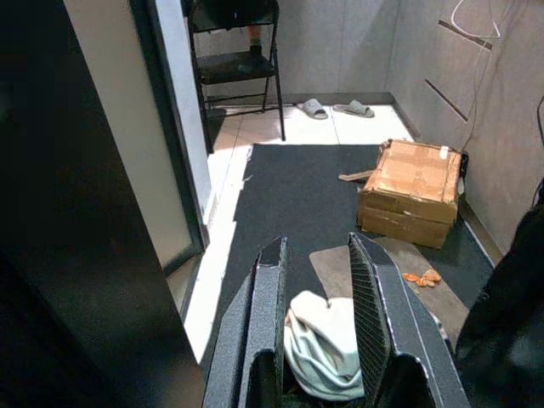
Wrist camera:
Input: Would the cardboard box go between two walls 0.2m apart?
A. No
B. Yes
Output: A. No
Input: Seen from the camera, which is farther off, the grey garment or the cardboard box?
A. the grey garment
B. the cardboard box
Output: B. the cardboard box
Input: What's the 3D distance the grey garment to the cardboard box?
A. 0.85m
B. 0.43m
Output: A. 0.85m
